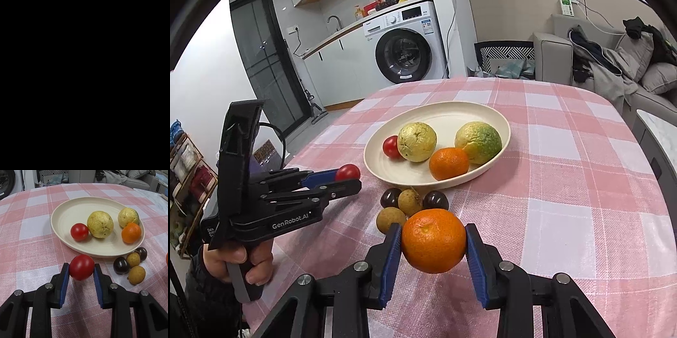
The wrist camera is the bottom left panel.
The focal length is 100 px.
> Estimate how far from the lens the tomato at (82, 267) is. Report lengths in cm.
~10.8 cm.
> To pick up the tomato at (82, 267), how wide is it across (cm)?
~3.1 cm.
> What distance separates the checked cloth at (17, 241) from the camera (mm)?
~183 mm.
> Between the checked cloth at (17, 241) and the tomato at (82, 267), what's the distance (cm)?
~15.5 cm.
